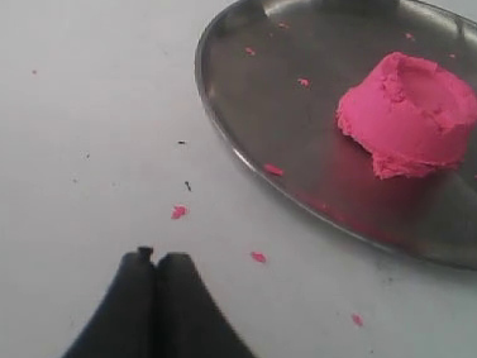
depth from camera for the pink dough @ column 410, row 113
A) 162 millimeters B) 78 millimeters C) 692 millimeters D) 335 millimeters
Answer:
D
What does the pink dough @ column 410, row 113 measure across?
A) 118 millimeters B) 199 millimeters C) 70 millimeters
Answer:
C
